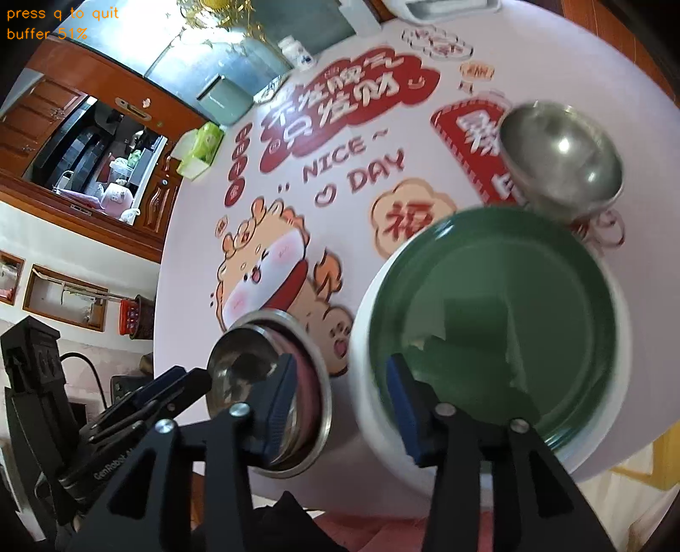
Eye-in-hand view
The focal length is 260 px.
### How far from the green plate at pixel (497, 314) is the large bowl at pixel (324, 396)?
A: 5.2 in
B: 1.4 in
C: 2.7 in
A

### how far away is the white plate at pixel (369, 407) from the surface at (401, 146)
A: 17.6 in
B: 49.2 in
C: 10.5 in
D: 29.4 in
C

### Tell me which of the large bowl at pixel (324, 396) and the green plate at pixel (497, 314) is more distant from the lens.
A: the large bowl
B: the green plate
A

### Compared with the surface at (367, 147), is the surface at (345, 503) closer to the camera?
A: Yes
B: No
A

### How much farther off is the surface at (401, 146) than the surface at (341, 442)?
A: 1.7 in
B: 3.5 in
A

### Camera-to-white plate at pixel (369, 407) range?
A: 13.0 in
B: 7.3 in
B

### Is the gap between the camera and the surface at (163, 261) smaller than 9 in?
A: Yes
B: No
B

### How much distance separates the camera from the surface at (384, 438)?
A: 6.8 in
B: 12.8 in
A

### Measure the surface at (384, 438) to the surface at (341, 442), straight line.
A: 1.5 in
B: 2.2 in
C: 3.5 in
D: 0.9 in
B

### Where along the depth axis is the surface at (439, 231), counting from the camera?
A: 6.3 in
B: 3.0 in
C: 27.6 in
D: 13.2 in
A

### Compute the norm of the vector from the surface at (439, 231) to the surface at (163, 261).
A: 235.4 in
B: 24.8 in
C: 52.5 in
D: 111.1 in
B

